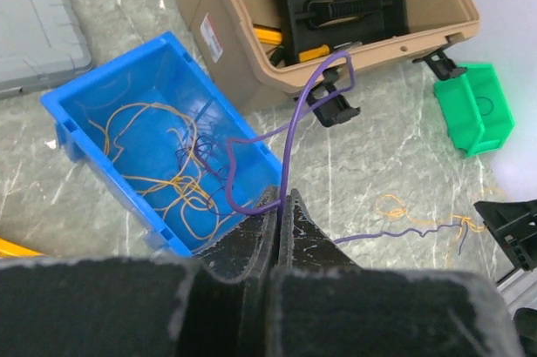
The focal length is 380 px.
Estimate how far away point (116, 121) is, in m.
0.469
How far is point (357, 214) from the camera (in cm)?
61.5
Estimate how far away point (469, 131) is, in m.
0.740
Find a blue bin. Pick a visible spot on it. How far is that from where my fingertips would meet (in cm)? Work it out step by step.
Where the fingertips would meet: pixel (285, 194), depth ~ 14.9 cm
Blue bin: pixel (71, 100), depth ~ 36.5 cm
Ahead = object depth - fingertip depth = 36.5 - 14.9 = 21.6 cm
Right of the fingertips ~ -21.7 cm
Down from the fingertips ~ -6.6 cm
Distance = sqrt(ahead**2 + right**2 + down**2) = sqrt(21.6**2 + (-21.7)**2 + (-6.6)**2) = 31.3 cm
